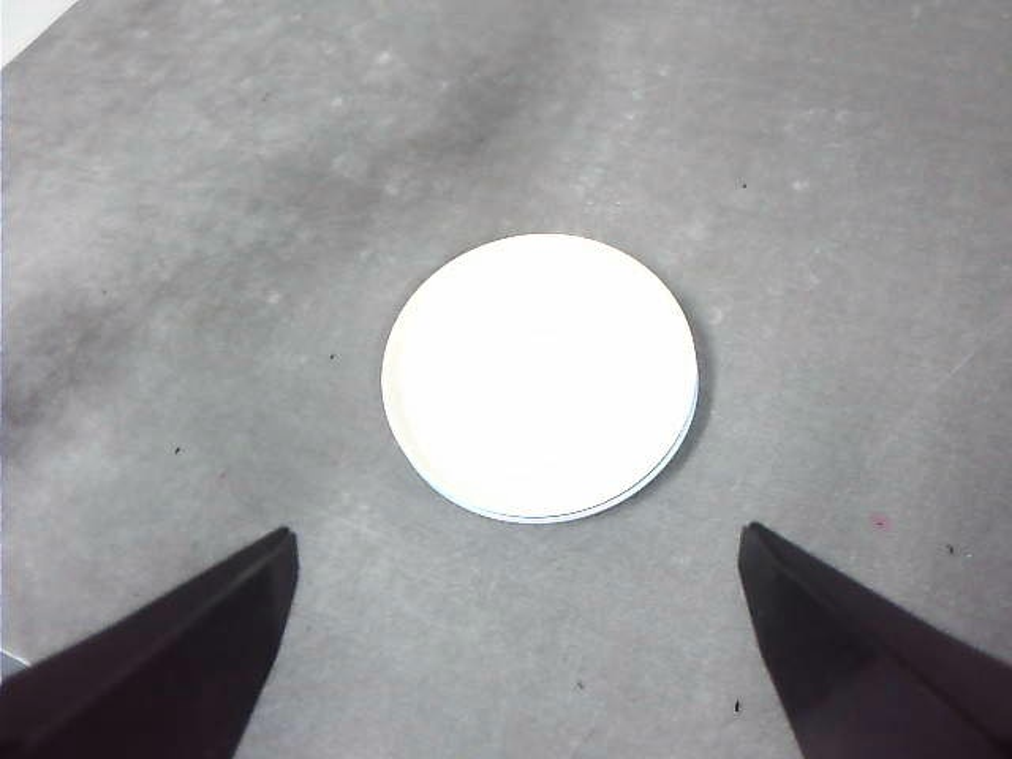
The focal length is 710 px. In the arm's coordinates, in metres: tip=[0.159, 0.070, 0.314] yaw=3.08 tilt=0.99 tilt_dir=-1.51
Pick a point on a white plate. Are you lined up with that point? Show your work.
White plate: pixel (543, 378)
Where the gripper would land if lowered vertically: below the image
Gap right in the image ≈ -0.035 m
Gap up in the image ≈ 0.229 m
Image right, in the arm's axes = (cos(yaw), sin(yaw)) = (cos(3.08), sin(3.08)) = (-0.998, 0.062)
Image up, in the arm's axes = (-sin(yaw), cos(yaw)) = (-0.062, -0.998)
Move = gap right * image right + gap up * image up = -0.035 * (-0.998, 0.062) + 0.229 * (-0.062, -0.998) = (0.021, -0.231) m
New position = tip + move = (0.159, 0.070) + (0.021, -0.231) = (0.180, -0.161) m
Length of the move = sqrt(0.021^2 + (-0.231)^2) = 0.232 m
Lined up (within 0.02 m)? 0.232 >= 0.02, so no
